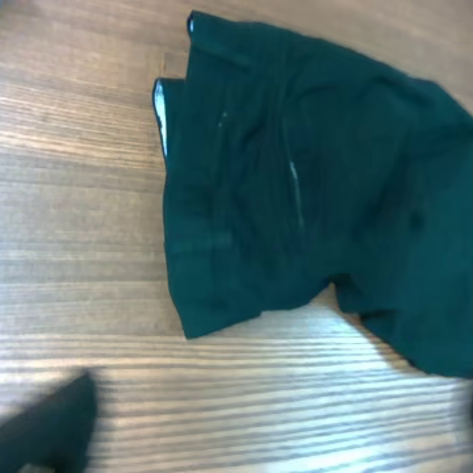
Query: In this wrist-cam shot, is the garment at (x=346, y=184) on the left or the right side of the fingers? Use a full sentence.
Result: To grasp the garment at (x=346, y=184), the jaws have to slide right.
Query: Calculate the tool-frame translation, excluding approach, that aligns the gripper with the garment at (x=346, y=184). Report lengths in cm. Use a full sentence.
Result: The sideways and vertical offset from the gripper's axis to the garment at (x=346, y=184) is 5.4 cm to the right and 5.7 cm down.
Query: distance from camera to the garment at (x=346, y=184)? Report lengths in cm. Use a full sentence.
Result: The garment at (x=346, y=184) lies at roughly 39.3 cm from the camera.
